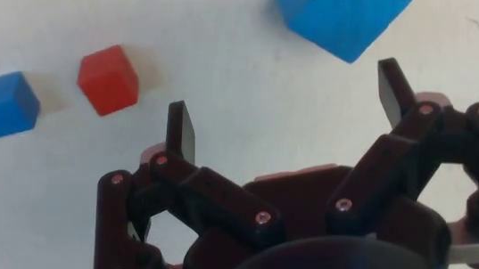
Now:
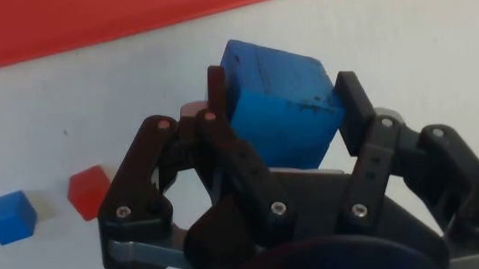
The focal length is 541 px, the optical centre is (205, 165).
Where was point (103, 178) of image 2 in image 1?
[124, 63]
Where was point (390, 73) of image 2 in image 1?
out of view
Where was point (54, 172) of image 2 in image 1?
[62, 50]
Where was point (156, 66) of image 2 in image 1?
out of view
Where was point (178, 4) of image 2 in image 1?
out of view
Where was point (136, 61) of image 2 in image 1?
out of view
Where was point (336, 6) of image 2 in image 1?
out of view
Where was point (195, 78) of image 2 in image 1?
out of view
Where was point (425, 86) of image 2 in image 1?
out of view
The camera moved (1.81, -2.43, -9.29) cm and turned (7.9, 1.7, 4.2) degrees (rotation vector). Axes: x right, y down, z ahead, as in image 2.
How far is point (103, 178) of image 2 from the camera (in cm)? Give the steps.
Match in image 1: (124, 63)
Lens distortion: small
Without the rotation = (124, 63) rotated by (-7.9, -1.7, -4.2) degrees = (104, 145)
Shift in y = 145 - 178 = -33 px
Pixels from centre = 145 - 165 = -20 px
Depth = (focal length × move down - pixels from centre × move ahead) / shift = (541 × (-2.43) - (-20) × (-9.29)) / (-33) = (-1314.63 - 185.8) / (-33) = -1500.43 / (-33) = 45.5 cm
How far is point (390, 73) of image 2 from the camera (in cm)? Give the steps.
Match in image 1: out of view, so can't triangulate
Depth ≈ 43.9 cm
